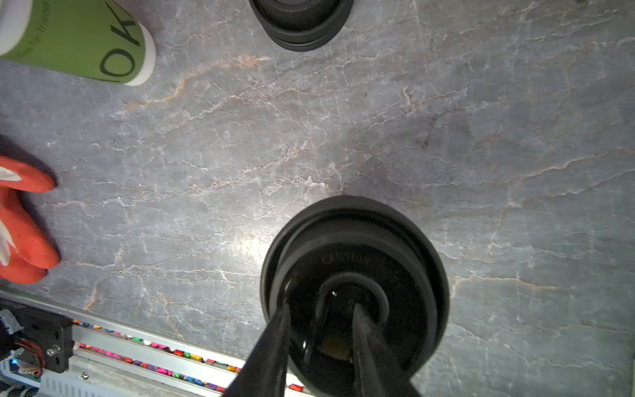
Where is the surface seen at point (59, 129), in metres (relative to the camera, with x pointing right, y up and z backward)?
(-0.307, 0.070, -0.263)

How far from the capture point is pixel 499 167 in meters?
0.187

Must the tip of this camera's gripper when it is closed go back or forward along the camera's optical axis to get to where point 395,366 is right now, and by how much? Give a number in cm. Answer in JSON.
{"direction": "back", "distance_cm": 2.8}

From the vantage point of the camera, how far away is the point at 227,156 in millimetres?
229

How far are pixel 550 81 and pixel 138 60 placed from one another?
360mm

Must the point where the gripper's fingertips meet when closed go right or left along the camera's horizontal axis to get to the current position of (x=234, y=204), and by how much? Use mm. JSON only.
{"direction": "left", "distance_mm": 89}

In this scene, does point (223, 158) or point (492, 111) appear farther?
point (223, 158)

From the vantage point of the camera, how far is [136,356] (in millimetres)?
282

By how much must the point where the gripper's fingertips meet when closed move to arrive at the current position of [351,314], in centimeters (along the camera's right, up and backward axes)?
(1.2, 0.6, 0.7)

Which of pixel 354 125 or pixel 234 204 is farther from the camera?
pixel 234 204

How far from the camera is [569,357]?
0.636ft

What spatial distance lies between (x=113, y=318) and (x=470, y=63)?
18.28 inches

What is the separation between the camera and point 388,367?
6.6 cm

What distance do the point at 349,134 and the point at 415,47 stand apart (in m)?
0.085

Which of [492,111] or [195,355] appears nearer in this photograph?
[492,111]

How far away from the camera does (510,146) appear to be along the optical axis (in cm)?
18.4

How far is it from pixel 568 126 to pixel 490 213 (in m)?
0.084

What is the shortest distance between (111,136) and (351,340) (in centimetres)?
31.6

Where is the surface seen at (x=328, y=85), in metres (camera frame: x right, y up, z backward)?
(0.009, 0.091, -0.204)

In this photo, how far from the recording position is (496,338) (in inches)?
7.97

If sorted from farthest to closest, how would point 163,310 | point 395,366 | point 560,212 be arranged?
point 163,310 → point 560,212 → point 395,366

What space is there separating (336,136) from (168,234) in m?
0.213

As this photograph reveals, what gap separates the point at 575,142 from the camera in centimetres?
17.6

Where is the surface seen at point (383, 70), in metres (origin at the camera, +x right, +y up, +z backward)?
(0.056, 0.099, -0.194)

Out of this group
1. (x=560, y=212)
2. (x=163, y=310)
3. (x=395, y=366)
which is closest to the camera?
(x=395, y=366)

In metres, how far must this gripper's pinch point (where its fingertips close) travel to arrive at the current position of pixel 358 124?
0.157

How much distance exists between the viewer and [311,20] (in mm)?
175
